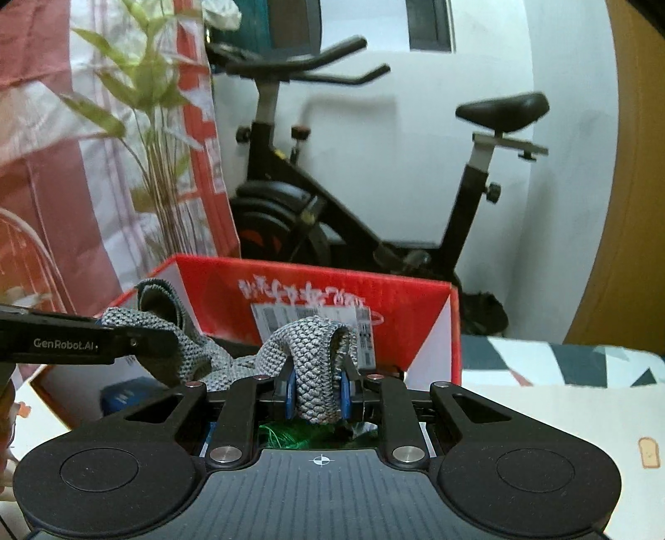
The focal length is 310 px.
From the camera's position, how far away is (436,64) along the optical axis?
0.748 metres

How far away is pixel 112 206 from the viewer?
1.553 feet

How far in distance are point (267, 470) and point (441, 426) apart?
0.048 metres

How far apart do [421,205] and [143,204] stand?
2.837 feet

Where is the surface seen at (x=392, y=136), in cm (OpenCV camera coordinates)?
(24.9, -51.3, 92.6)

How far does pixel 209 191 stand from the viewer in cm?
71.9

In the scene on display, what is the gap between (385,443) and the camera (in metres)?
0.061

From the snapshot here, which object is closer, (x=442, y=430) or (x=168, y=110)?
(x=442, y=430)

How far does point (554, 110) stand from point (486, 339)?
2.375ft

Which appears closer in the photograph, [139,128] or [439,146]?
[139,128]

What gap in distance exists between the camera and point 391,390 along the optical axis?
87 millimetres

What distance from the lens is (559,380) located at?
0.284 meters

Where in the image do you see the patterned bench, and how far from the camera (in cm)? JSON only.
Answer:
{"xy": [540, 363], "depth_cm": 31.7}

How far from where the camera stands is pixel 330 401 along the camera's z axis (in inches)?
4.55

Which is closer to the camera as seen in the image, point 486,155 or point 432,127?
point 486,155

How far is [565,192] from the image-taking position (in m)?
0.565

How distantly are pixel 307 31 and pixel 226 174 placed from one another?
701mm

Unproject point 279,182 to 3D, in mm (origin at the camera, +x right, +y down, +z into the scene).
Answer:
(-110, -308, 851)
